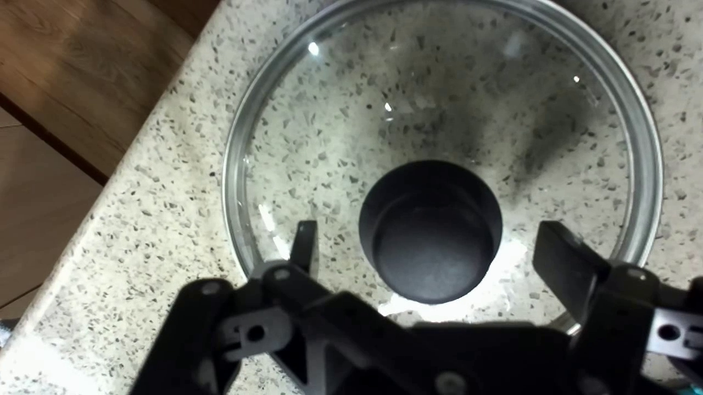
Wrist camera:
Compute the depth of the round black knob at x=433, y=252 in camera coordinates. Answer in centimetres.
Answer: 14.1 centimetres
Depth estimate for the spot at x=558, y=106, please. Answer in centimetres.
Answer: 17.3 centimetres
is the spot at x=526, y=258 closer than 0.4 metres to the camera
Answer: Yep
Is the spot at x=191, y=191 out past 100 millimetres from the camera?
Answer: Yep
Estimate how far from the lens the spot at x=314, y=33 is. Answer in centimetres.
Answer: 17.8 centimetres
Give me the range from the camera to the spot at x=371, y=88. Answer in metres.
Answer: 0.181 metres
